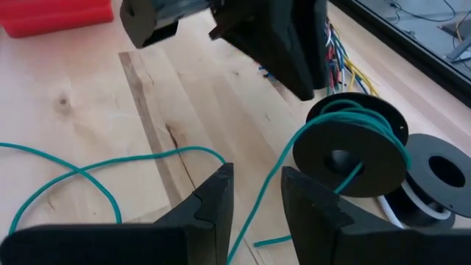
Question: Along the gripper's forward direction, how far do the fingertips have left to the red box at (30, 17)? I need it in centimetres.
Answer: 13.9 cm

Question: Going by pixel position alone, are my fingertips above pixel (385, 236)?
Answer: Yes

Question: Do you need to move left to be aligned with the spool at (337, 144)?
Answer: No

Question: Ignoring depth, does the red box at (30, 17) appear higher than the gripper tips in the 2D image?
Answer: Yes

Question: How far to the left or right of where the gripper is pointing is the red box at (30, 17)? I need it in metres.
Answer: Left 0.196 m

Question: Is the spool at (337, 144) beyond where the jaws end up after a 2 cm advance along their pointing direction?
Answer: Yes

